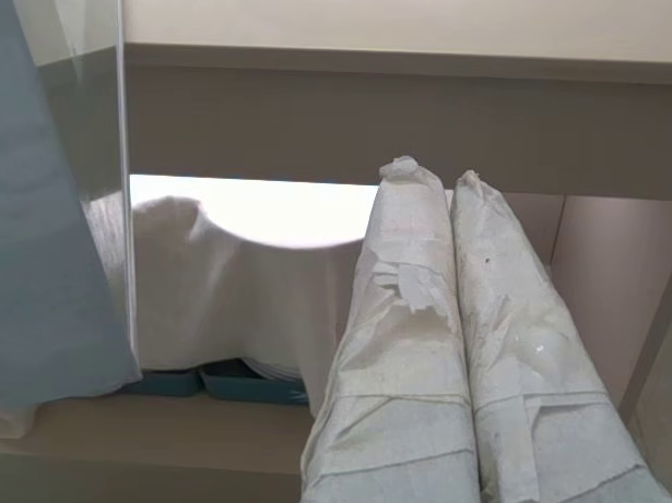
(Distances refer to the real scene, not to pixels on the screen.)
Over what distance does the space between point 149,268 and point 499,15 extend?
435 mm

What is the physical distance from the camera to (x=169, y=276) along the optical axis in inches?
28.51

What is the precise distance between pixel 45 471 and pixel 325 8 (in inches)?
24.63

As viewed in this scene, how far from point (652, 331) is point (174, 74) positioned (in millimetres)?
410

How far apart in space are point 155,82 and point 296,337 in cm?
33.3

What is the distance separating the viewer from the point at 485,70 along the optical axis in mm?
409

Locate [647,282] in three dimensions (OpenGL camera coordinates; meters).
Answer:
(0.256, -0.025, -0.564)

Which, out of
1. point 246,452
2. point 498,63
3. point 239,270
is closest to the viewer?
point 498,63

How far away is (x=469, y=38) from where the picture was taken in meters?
0.420

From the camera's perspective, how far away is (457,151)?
0.460 m

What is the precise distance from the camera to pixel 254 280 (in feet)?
2.275

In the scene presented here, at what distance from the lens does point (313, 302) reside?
67.8cm

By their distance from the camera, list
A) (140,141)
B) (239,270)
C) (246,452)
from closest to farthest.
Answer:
1. (140,141)
2. (239,270)
3. (246,452)

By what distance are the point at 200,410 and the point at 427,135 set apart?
498 mm

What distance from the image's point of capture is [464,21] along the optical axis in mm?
439

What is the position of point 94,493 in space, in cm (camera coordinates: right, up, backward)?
(-27.7, -28.0, -84.0)

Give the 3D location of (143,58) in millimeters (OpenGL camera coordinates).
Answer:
(-115, 116, -434)

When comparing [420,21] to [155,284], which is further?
[155,284]

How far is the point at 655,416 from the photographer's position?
1.233m

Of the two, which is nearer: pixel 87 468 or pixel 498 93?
pixel 498 93

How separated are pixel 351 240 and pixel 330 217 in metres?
0.036

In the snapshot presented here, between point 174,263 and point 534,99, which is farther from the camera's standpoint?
point 174,263

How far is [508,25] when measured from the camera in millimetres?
432
